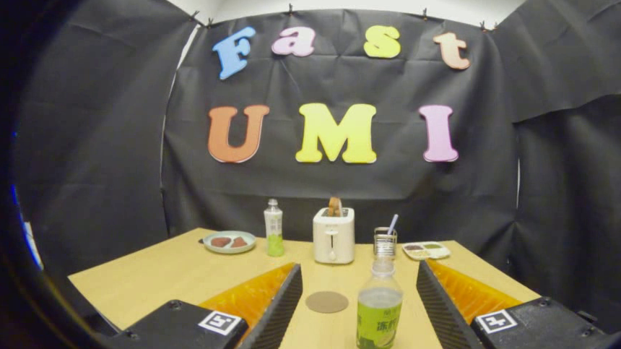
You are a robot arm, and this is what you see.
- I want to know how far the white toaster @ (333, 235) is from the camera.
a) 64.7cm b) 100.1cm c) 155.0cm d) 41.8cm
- a) 64.7cm
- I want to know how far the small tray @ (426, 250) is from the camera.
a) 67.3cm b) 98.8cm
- a) 67.3cm
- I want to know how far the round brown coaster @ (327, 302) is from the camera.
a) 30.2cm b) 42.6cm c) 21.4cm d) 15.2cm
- b) 42.6cm
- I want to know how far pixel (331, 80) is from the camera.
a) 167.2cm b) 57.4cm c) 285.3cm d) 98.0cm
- d) 98.0cm
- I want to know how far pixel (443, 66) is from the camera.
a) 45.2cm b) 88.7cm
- b) 88.7cm
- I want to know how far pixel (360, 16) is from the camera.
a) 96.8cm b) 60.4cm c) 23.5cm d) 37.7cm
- a) 96.8cm
